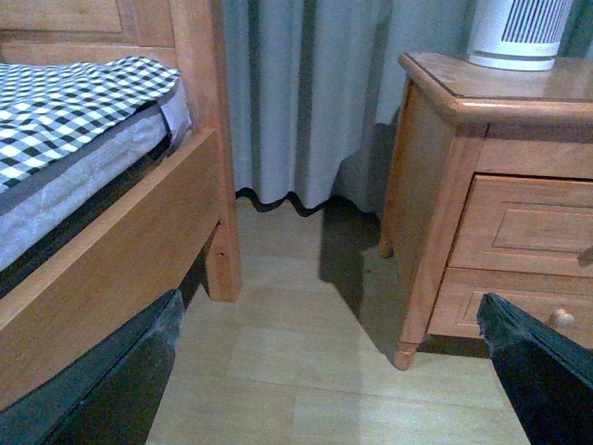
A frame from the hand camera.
The along-axis distance from the fingertips to the nightstand near (435,185) works out to 37.8 centimeters.
The side of the gripper that the checked mattress near (65,102) is on is the left.
Along the tool axis, the checked mattress near (65,102) sits beyond the tool tip by 30.8 centimeters.
Laterally, the nightstand near (435,185) lies away from the gripper tips by 17.7 centimeters to the right.
